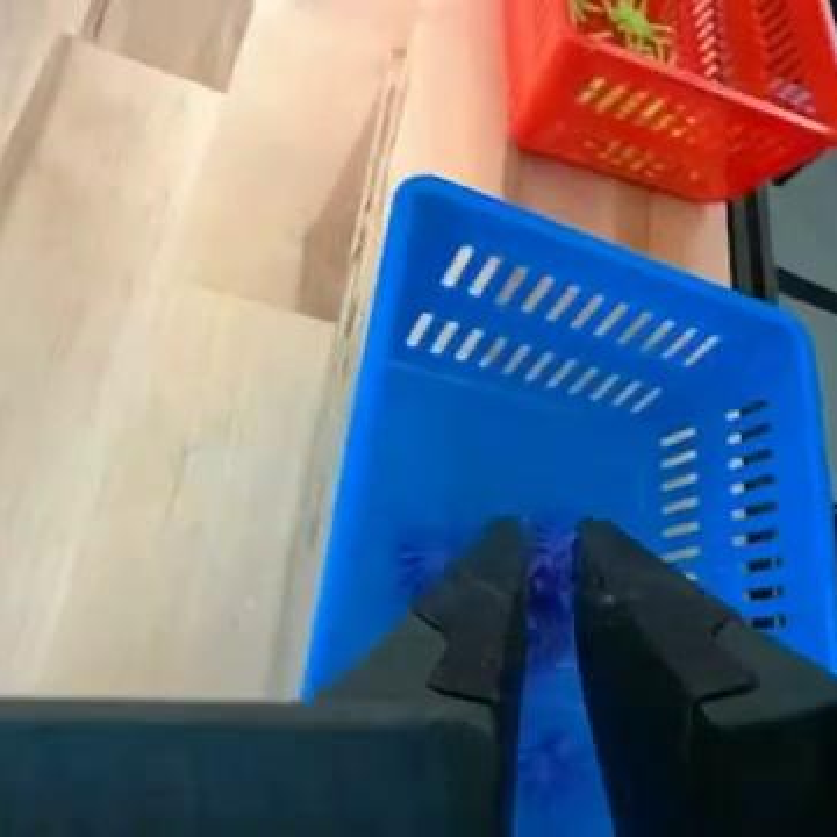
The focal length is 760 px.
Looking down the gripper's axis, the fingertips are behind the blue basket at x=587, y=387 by 11.1 centimetres.
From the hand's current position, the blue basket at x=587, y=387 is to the right.
